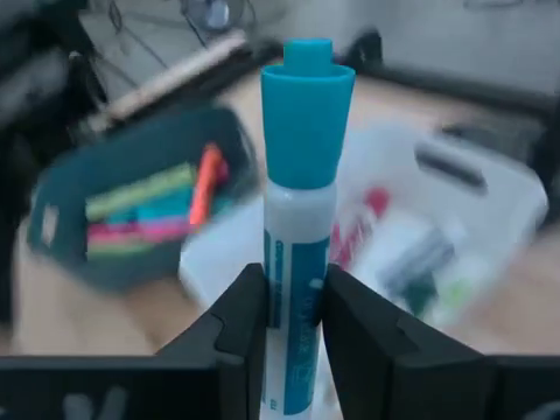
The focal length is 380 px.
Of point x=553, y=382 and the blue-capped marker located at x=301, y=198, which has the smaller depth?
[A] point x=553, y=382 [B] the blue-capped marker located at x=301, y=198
A
